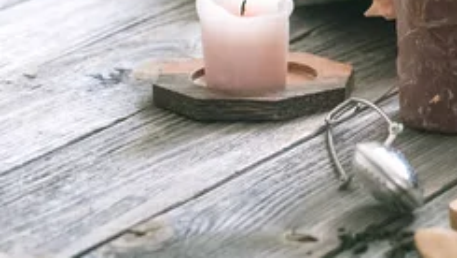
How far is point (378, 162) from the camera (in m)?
1.188
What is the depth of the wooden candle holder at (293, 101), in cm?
133.5
